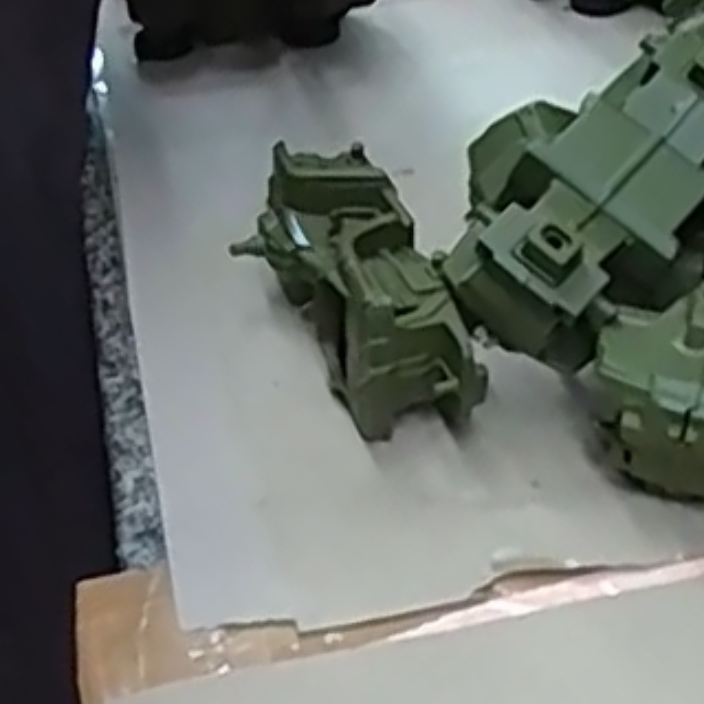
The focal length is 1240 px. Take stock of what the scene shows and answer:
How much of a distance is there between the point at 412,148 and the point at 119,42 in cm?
26.8

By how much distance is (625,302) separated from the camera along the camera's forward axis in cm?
52.8

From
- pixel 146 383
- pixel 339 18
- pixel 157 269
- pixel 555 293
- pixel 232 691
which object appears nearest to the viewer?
pixel 232 691

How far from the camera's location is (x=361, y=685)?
0.45m

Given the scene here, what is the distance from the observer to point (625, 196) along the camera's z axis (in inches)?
20.85

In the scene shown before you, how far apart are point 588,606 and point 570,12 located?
0.64 meters

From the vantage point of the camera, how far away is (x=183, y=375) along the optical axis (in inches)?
24.61

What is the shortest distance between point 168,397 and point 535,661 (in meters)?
0.24

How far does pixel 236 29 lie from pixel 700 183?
1.806 feet

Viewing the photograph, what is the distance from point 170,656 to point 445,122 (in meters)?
0.51

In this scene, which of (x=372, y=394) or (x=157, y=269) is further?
(x=157, y=269)

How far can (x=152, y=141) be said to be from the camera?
853mm

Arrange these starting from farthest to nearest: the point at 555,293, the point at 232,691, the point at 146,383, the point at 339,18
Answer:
the point at 339,18, the point at 146,383, the point at 555,293, the point at 232,691

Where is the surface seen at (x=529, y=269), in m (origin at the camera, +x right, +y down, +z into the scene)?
(0.071, -0.034, 0.508)

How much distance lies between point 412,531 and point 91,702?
0.471 ft

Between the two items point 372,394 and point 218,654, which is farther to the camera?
point 372,394

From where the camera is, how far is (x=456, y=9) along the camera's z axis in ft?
3.29

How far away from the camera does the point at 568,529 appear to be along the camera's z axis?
1.668 feet

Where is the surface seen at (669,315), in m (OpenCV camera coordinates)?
(0.127, -0.015, 0.510)

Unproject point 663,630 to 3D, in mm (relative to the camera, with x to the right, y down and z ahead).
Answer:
(111, 100, 465)

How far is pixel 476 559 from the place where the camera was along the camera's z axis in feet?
1.62

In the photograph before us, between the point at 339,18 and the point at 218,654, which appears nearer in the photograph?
the point at 218,654

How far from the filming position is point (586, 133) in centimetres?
53.4
